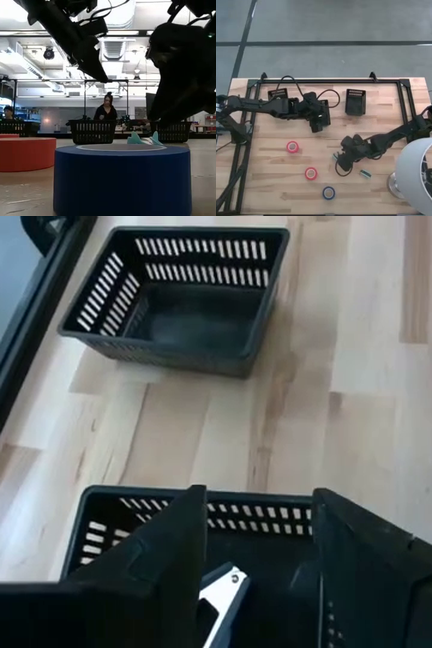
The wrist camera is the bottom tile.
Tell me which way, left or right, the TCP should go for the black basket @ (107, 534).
Left.
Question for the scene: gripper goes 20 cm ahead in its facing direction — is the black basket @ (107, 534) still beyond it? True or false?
False
